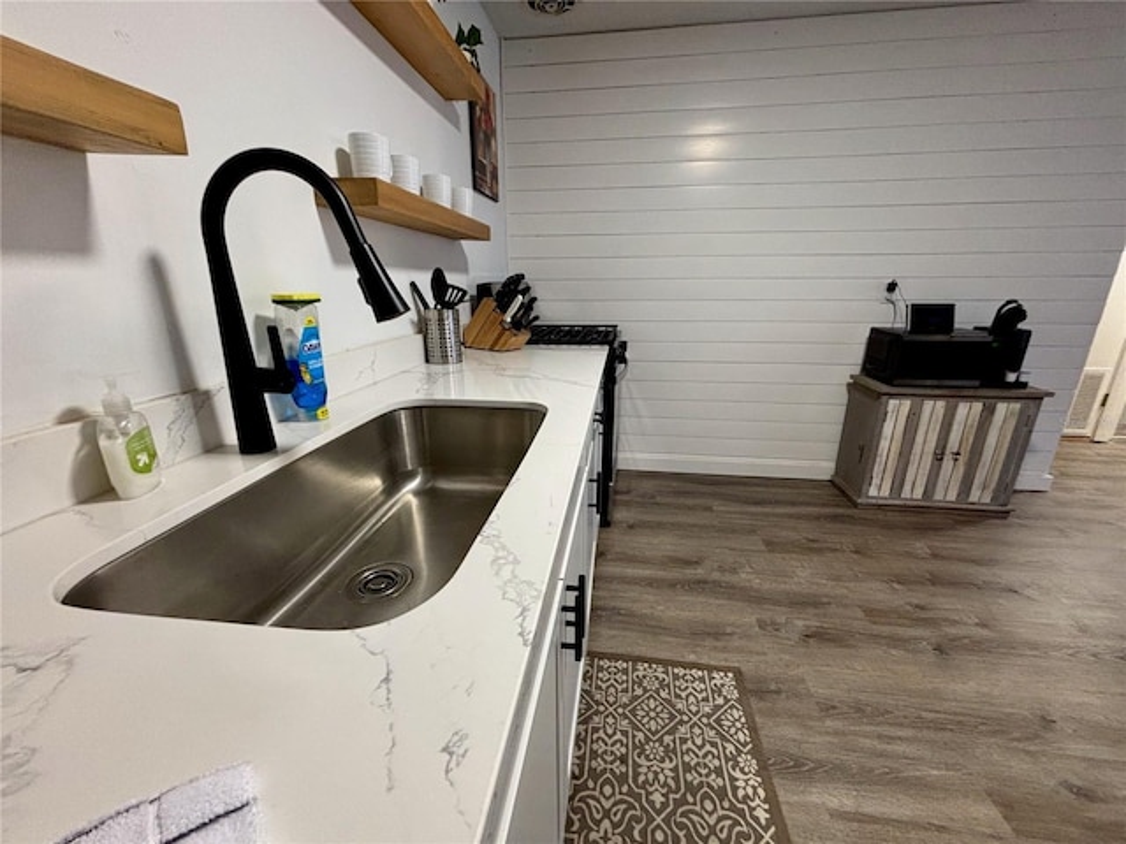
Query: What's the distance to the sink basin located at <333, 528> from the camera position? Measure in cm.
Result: 91.1 cm
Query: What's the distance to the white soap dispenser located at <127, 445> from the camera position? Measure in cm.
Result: 69.1 cm
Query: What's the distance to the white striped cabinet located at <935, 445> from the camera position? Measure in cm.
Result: 206.2 cm
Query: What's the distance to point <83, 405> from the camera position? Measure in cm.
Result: 70.6 cm
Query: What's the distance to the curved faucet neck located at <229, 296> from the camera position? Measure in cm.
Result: 77.0 cm
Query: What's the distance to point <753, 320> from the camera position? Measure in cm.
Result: 232.3 cm
